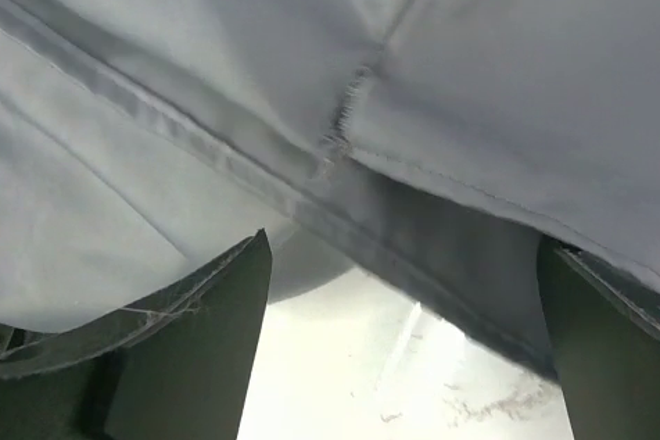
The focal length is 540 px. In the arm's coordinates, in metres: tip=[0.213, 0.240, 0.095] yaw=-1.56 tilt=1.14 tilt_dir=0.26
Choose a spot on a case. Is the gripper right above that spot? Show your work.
Case: at (384, 77)
Going straight down, the gripper lands at: (430, 254)
Gap right in the picture ≈ -0.014 m
Gap up in the picture ≈ 0.059 m
Picture right, in the arm's axes = (cos(yaw), sin(yaw)) = (cos(-1.56), sin(-1.56)) = (0.011, -1.000)
Picture up, in the arm's axes = (-sin(yaw), cos(yaw)) = (1.000, 0.011)
Move = gap right × picture right + gap up × picture up = -0.014 × (0.011, -1.000) + 0.059 × (1.000, 0.011) = (0.059, 0.015) m
Goal = tip + move = (0.213, 0.240) + (0.059, 0.015) = (0.272, 0.255) m
Distance to move = √(0.059² + 0.015²) = 0.061 m
Lined up (within 0.02 m)? 0.061 ≥ 0.02, so no
